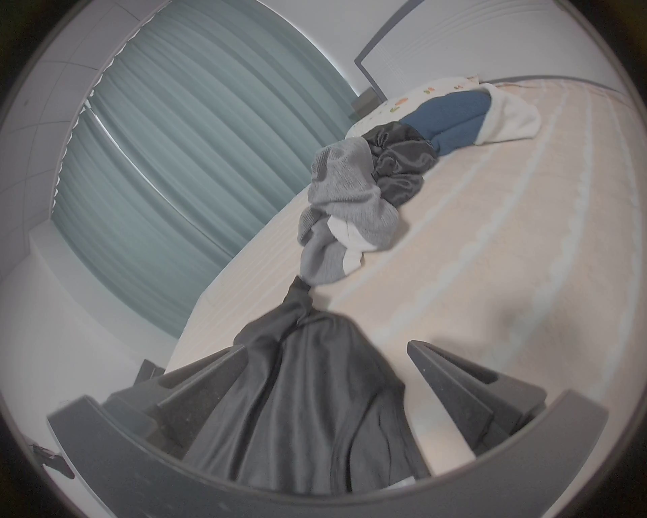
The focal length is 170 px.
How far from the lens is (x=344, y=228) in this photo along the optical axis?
0.236 meters

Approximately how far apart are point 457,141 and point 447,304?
290mm

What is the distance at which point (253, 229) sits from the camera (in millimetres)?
1404

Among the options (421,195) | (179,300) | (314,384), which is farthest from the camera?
(179,300)

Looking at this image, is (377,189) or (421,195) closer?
(377,189)

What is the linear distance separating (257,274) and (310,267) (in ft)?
0.909

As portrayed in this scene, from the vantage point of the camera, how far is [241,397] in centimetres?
17.5

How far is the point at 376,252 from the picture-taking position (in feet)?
0.716

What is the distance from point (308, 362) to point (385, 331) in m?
0.083

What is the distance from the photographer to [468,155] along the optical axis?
0.205m

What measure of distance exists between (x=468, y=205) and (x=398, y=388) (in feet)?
0.650

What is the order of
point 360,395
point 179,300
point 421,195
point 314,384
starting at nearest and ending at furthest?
point 360,395
point 314,384
point 421,195
point 179,300

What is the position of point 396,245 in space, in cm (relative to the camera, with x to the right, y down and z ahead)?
(9.0, -1.8, 20.2)

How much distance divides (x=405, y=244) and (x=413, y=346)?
0.135 meters

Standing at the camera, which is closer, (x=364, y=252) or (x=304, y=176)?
(x=364, y=252)

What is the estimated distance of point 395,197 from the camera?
24.2 cm

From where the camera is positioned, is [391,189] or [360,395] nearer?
[360,395]

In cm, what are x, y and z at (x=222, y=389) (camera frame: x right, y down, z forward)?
(-4.6, 5.9, 6.1)

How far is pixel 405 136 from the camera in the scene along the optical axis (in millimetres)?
249

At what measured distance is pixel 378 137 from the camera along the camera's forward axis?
26.5 cm

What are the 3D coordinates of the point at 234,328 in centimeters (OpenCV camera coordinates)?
(-20.4, 15.9, 35.7)

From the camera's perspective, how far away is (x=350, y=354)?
0.459 feet

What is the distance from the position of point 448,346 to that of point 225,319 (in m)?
0.507
